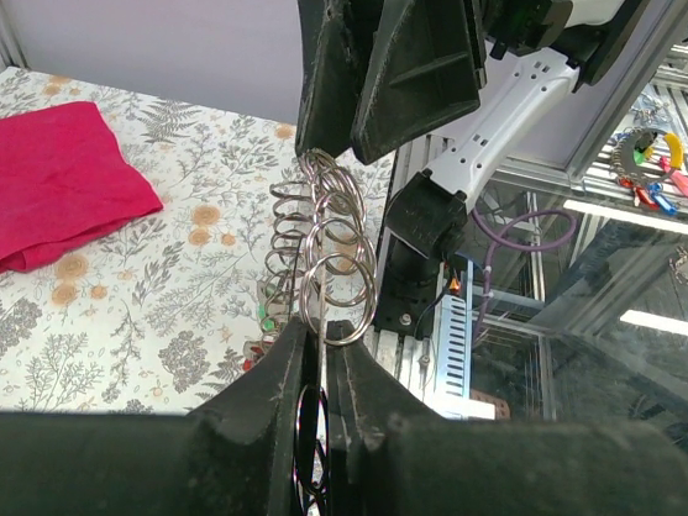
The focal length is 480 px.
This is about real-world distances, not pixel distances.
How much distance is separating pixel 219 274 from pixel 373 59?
46.0 centimetres

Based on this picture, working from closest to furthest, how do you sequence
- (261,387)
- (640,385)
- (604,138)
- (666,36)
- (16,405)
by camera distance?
(261,387)
(16,405)
(640,385)
(666,36)
(604,138)

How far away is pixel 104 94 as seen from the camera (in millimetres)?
813

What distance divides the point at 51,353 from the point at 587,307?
662 millimetres

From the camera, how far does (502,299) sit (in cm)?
63.9

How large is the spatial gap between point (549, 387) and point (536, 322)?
89mm

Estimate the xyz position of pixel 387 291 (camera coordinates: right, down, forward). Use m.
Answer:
(0.054, 0.043, 0.605)

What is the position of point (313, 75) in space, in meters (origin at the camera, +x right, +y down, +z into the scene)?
(-0.013, -0.076, 0.201)

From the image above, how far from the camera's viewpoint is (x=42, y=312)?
0.537 m

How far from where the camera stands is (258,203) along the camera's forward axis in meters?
0.694

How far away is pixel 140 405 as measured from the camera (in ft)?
1.595

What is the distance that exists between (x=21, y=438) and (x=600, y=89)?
847 millimetres

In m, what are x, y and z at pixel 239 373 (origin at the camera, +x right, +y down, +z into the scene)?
(-0.116, 0.127, 0.523)

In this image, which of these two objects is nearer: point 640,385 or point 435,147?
point 640,385

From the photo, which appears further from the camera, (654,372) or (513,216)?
(513,216)

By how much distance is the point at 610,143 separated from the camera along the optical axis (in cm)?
89.5

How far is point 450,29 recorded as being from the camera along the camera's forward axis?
0.691ft

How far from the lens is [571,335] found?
2.023ft

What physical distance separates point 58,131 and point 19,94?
0.521 feet

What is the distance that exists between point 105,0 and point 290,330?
858mm

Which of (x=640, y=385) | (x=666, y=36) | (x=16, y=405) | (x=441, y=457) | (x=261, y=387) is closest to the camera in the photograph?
(x=441, y=457)

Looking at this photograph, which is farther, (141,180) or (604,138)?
(604,138)

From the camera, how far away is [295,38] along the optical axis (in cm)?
75.8
